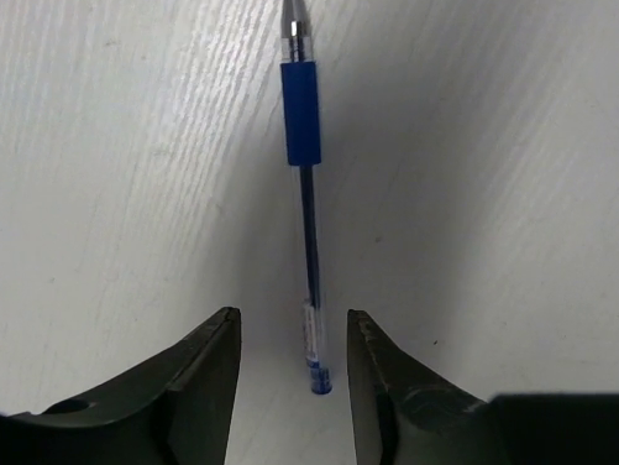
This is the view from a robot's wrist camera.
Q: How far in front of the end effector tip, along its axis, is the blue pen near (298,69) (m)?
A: 0.050 meters
